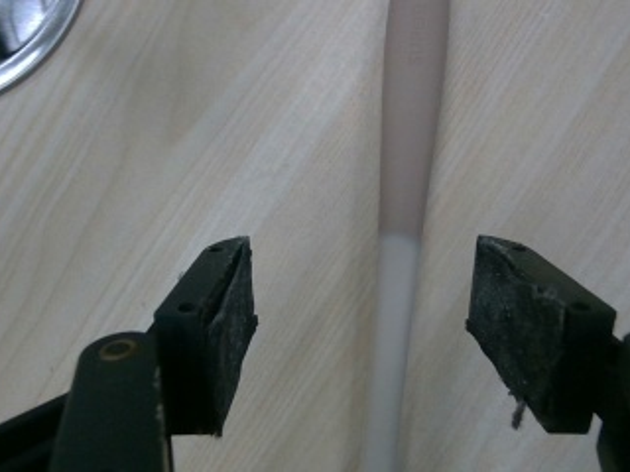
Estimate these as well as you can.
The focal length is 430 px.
viewer distance to pixel (x=302, y=272): 17 centimetres
can see the spoon handle: Yes
direct distance pixel (x=438, y=356)–pixel (x=483, y=56): 12 centimetres
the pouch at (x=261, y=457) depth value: Not found
